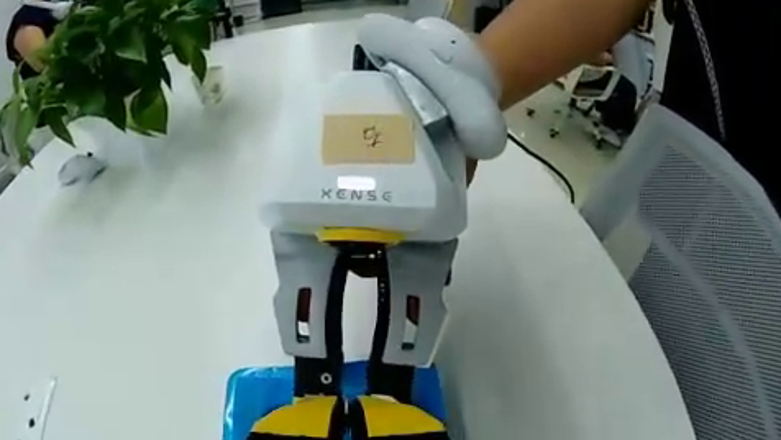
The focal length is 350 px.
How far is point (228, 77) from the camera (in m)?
0.812
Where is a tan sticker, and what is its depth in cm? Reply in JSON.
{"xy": [355, 137], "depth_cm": 9.0}
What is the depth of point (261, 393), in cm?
19.5
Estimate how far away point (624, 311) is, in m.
0.239
